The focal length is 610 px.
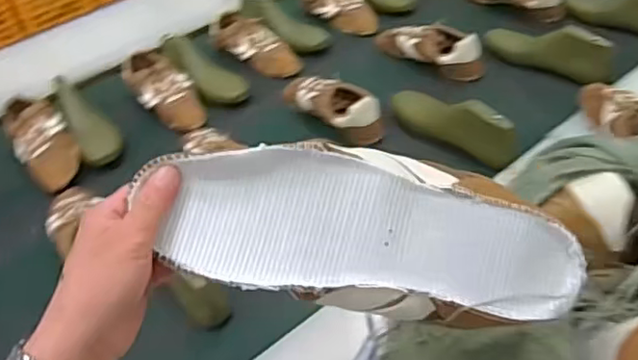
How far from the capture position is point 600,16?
4.256 feet

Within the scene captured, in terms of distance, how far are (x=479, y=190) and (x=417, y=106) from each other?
707mm

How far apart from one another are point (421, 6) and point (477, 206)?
47.84 inches

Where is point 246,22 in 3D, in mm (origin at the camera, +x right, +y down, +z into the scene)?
(-161, -352, 1360)

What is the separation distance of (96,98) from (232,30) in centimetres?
33.6

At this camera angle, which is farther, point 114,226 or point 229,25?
point 229,25

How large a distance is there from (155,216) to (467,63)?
95.4 centimetres

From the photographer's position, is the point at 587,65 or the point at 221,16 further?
the point at 221,16

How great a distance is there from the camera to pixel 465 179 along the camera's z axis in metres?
0.380

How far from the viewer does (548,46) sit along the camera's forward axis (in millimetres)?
1164

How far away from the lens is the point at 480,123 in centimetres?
99.9

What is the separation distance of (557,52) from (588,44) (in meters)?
0.055

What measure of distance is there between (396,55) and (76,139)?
674 mm

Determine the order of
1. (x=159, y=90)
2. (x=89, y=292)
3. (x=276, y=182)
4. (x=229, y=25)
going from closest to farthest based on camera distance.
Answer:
(x=89, y=292), (x=276, y=182), (x=159, y=90), (x=229, y=25)

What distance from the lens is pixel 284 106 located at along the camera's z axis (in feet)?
3.976

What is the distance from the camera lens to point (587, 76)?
110.6 cm

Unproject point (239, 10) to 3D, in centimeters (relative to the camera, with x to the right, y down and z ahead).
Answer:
(-18.3, -39.0, 139.6)

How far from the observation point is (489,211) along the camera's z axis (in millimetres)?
366

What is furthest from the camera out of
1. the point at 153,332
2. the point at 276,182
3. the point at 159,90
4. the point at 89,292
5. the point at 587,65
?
the point at 159,90

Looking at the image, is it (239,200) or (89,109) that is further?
(89,109)

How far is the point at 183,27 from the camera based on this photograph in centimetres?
143.7

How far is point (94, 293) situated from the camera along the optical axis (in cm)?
33.6

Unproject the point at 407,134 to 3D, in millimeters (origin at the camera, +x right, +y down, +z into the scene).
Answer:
(158, -82, 1081)
